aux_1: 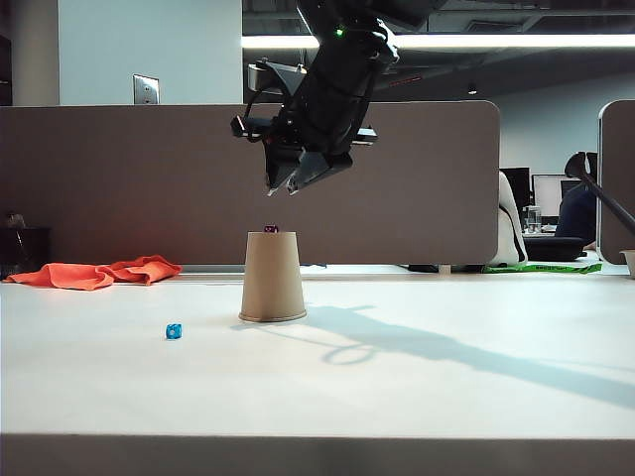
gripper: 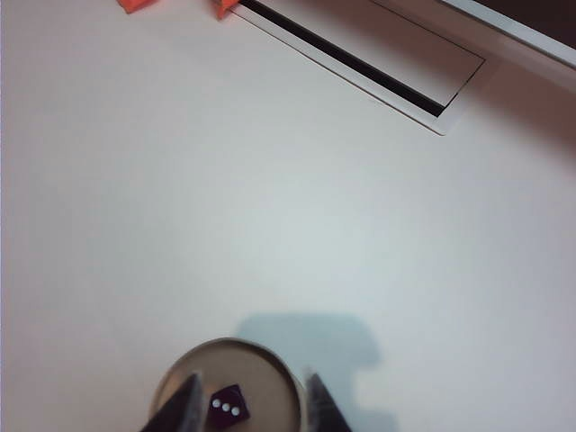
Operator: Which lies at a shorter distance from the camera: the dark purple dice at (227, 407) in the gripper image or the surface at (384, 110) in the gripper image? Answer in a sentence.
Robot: That would be the dark purple dice at (227, 407) in the gripper image.
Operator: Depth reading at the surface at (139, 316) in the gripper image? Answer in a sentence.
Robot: The depth is 9.9 inches.
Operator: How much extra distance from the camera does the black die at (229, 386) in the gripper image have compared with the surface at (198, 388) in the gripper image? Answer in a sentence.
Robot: I'd say 2.2 inches.
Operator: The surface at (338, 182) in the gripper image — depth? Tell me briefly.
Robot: 12.0 inches.
